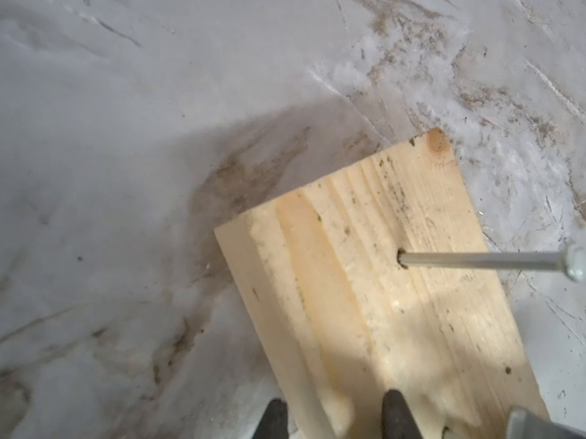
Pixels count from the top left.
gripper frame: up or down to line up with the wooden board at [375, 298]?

Up

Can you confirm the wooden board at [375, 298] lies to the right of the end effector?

Yes

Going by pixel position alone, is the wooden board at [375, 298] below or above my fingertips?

Above

